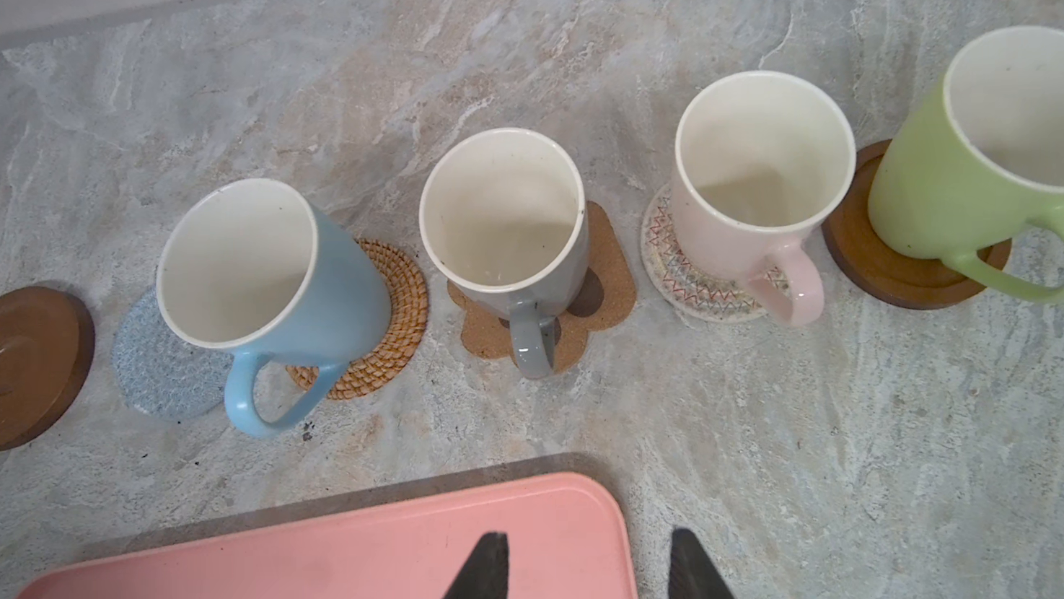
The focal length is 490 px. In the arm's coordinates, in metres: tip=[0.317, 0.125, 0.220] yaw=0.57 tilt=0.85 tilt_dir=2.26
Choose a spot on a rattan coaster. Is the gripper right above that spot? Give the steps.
Rattan coaster: at (383, 362)
Where the gripper would land: (628, 507)
Gap right in the image: about -0.162 m
Gap up in the image: about 0.083 m
Image right, in the arm's axes = (cos(yaw), sin(yaw)) = (cos(0.57), sin(0.57)) = (0.842, 0.540)
Image up, in the arm's axes = (-sin(yaw), cos(yaw)) = (-0.540, 0.842)
Move = gap right * image right + gap up * image up = -0.162 * (0.842, 0.540) + 0.083 * (-0.540, 0.842) = (-0.181, -0.018) m
Target = tip + move = (0.317, 0.125) + (-0.181, -0.018) = (0.136, 0.107) m
Length of the move = sqrt((-0.181)^2 + (-0.018)^2) = 0.182 m
Lined up (within 0.02 m)? 0.182 >= 0.02, so no
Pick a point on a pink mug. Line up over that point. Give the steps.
Pink mug: at (763, 136)
Where the gripper would land: (628, 507)
Gap right in the image: about 0.082 m
Gap up in the image: about 0.178 m
Image right, in the arm's axes = (cos(yaw), sin(yaw)) = (cos(0.57), sin(0.57)) = (0.842, 0.540)
Image up, in the arm's axes = (-sin(yaw), cos(yaw)) = (-0.540, 0.842)
Move = gap right * image right + gap up * image up = 0.082 * (0.842, 0.540) + 0.178 * (-0.540, 0.842) = (-0.027, 0.194) m
Target = tip + move = (0.317, 0.125) + (-0.027, 0.194) = (0.290, 0.319) m
Length of the move = sqrt((-0.027)^2 + 0.194^2) = 0.196 m
Lined up to begin with (within 0.02 m)? 0.196 >= 0.02, so no
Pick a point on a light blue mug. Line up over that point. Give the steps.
Light blue mug: at (234, 245)
Where the gripper would land: (628, 507)
Gap right in the image: about -0.208 m
Gap up in the image: about 0.125 m
Image right, in the arm's axes = (cos(yaw), sin(yaw)) = (cos(0.57), sin(0.57)) = (0.842, 0.540)
Image up, in the arm's axes = (-sin(yaw), cos(yaw)) = (-0.540, 0.842)
Move = gap right * image right + gap up * image up = -0.208 * (0.842, 0.540) + 0.125 * (-0.540, 0.842) = (-0.243, -0.007) m
Target = tip + move = (0.317, 0.125) + (-0.243, -0.007) = (0.074, 0.118) m
Length of the move = sqrt((-0.243)^2 + (-0.007)^2) = 0.243 m
Lined up to begin with (within 0.02 m)? 0.243 >= 0.02, so no
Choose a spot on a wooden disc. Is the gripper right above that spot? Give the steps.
Wooden disc: at (912, 283)
Where the gripper would land: (628, 507)
Gap right in the image: about 0.180 m
Gap up in the image: about 0.121 m
Image right, in the arm's axes = (cos(yaw), sin(yaw)) = (cos(0.57), sin(0.57)) = (0.842, 0.540)
Image up, in the arm's axes = (-sin(yaw), cos(yaw)) = (-0.540, 0.842)
Move = gap right * image right + gap up * image up = 0.180 * (0.842, 0.540) + 0.121 * (-0.540, 0.842) = (0.086, 0.199) m
Target = tip + move = (0.317, 0.125) + (0.086, 0.199) = (0.403, 0.324) m
Length of the move = sqrt(0.086^2 + 0.199^2) = 0.217 m
Lined up (within 0.02 m)? 0.217 >= 0.02, so no
